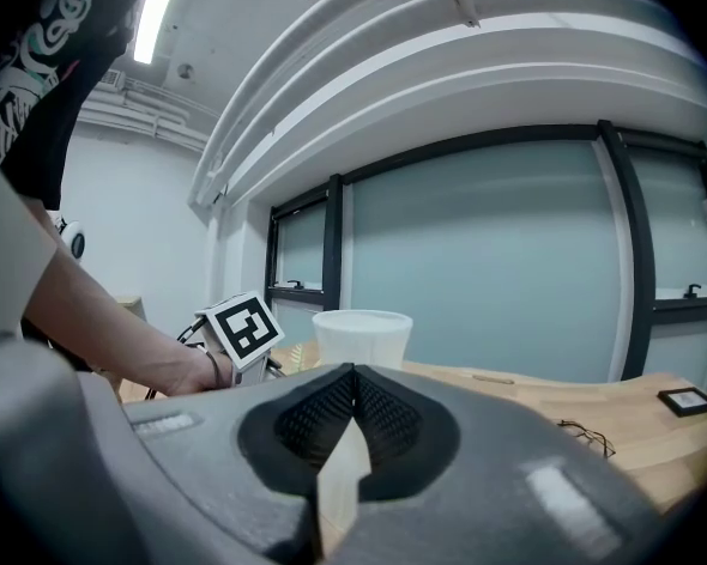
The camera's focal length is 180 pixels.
| farther of point (417,274) and point (477,283) | Point (417,274). |
| farther from camera (point (246,356) vs point (292,245)) | Point (292,245). |
| point (300,175) depth | 119.4 cm. |
| camera depth of point (512,235) | 66.3 cm. |
